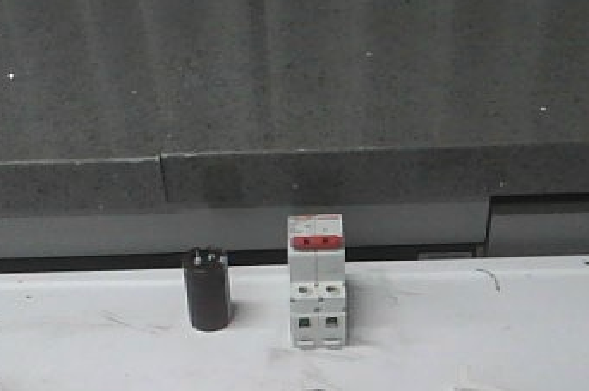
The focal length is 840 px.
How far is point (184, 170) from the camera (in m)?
0.576
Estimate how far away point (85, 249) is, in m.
0.633
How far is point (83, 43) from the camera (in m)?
0.749
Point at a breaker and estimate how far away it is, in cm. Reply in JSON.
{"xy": [318, 246], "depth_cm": 51.7}
